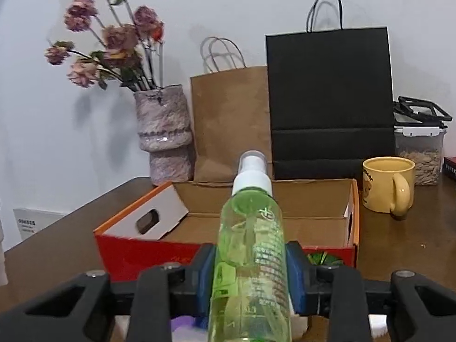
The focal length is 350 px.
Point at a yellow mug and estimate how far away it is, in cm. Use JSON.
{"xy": [388, 176], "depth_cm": 54.5}
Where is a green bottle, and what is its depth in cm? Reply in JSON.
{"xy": [250, 313], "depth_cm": 10.5}
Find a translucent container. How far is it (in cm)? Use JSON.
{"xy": [421, 144], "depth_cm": 64.5}
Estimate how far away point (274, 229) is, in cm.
14.2
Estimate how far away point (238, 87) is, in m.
0.78
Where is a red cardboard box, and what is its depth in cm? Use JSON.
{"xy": [320, 212], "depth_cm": 58.0}
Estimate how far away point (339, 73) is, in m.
0.65
